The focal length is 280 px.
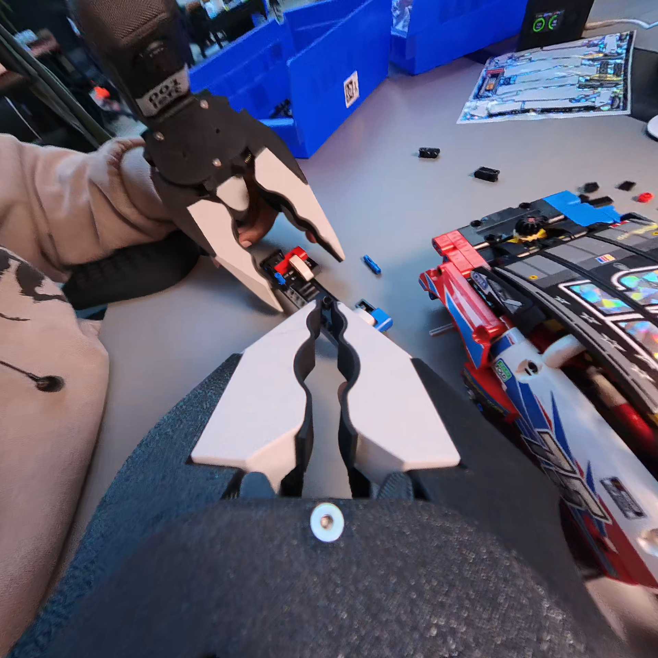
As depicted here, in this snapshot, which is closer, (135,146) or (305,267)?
(305,267)

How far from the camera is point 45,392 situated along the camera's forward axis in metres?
0.209

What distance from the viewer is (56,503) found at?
0.608 ft

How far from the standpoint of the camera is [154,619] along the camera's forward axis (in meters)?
0.039

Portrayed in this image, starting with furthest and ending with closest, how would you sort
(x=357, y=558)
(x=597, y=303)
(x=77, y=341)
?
(x=77, y=341) > (x=597, y=303) > (x=357, y=558)

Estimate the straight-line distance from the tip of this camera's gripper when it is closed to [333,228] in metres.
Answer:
0.165

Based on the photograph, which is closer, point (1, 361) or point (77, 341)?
point (1, 361)

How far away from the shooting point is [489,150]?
298 millimetres

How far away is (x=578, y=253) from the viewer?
0.131 m

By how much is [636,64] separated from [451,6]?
24.9cm

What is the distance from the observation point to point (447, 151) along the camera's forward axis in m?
0.314

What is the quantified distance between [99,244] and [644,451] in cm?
43.9

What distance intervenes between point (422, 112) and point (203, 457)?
1.577 feet

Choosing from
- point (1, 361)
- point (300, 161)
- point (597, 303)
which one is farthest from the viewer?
point (300, 161)

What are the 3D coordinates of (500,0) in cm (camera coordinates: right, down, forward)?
(25.0, -47.8, 40.2)

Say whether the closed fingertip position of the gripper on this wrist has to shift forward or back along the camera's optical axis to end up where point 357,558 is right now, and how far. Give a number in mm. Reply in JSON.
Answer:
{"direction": "back", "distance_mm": 107}

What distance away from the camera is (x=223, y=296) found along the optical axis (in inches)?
10.78

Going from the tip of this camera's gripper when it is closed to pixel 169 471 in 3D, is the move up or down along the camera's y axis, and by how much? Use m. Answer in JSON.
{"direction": "down", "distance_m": 0.046}

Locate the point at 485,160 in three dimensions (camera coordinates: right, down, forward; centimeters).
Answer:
(16.4, -17.7, 29.0)

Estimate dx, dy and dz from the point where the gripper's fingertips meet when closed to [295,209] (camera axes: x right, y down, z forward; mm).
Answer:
(-26, -80, 64)

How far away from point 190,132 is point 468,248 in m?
0.211

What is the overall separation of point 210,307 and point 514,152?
347 mm

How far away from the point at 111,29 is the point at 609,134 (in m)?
0.394

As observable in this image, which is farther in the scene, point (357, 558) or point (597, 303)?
point (597, 303)

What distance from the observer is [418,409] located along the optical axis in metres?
0.076

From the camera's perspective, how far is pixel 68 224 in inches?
11.24

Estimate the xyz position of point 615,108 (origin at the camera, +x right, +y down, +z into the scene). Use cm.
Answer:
(29.3, -22.5, 28.2)
